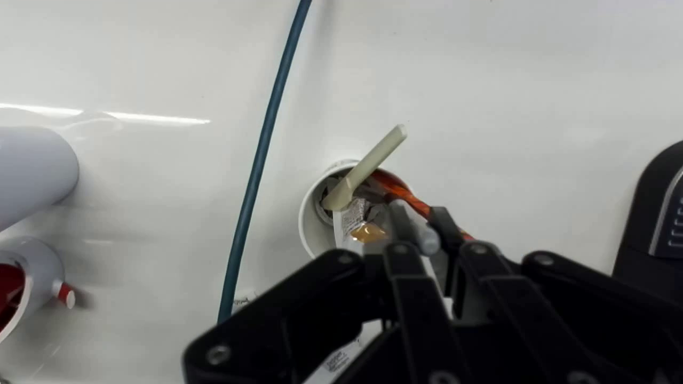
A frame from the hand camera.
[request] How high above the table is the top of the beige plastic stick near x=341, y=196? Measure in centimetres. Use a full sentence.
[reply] The top of the beige plastic stick near x=341, y=196 is 13.5 cm above the table.
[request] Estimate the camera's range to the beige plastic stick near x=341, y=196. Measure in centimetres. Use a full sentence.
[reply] Seen from the camera, the beige plastic stick near x=341, y=196 lies at a depth of 29.5 cm.
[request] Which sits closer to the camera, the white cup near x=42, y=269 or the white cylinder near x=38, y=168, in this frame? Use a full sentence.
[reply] Of the white cup near x=42, y=269 and the white cylinder near x=38, y=168, the lower depth value goes to the white cylinder.
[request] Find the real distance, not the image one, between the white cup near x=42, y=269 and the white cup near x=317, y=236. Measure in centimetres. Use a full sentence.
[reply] The actual distance between the white cup near x=42, y=269 and the white cup near x=317, y=236 is close to 26.1 cm.
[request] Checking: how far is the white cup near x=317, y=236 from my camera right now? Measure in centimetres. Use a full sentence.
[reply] From the lens, the white cup near x=317, y=236 is about 30.3 cm away.
